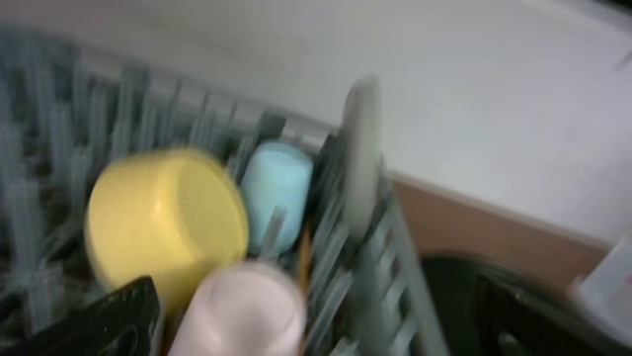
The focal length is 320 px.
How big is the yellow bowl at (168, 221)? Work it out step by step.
Actual span: about 11.0 cm
Edge pixels: (86, 242), (246, 218)
Span in the image = sqrt((246 - 86)^2 + (242 - 218)^2) = 162 px
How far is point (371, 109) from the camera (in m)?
0.284
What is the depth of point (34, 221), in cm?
20.9
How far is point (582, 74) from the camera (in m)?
0.556
